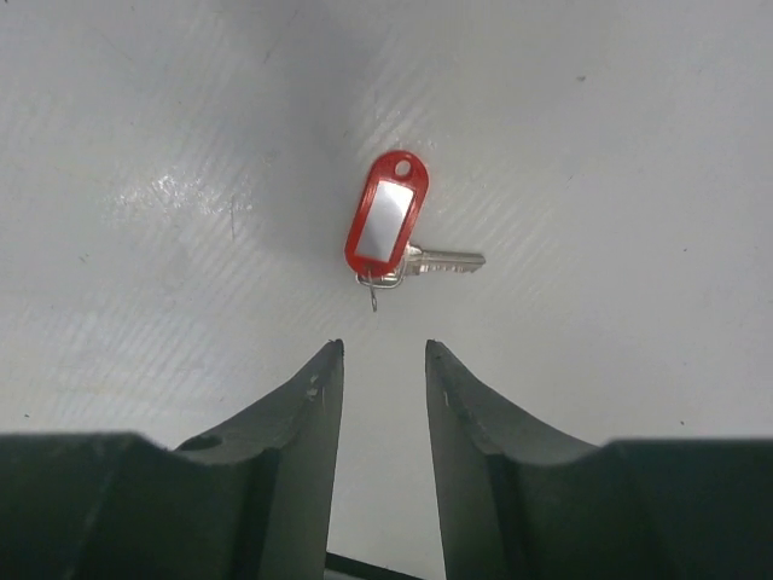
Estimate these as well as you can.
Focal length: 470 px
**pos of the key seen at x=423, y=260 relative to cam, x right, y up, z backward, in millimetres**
[14, 14, -189]

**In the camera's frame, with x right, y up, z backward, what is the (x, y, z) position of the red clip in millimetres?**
[4, 42, -170]

